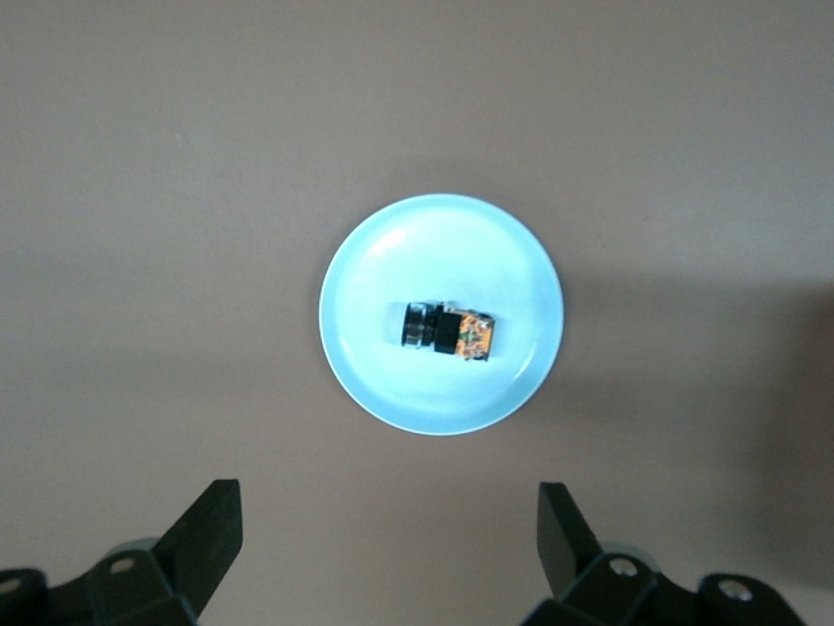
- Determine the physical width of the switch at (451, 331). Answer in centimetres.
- I'd estimate 3.3 centimetres.
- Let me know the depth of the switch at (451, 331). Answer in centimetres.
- About 37.6 centimetres from the camera.
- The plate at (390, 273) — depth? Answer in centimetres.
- It's 39.3 centimetres away.
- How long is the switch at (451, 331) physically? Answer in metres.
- 0.065 metres.
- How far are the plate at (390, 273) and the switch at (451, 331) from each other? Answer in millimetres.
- That's roughly 67 millimetres.
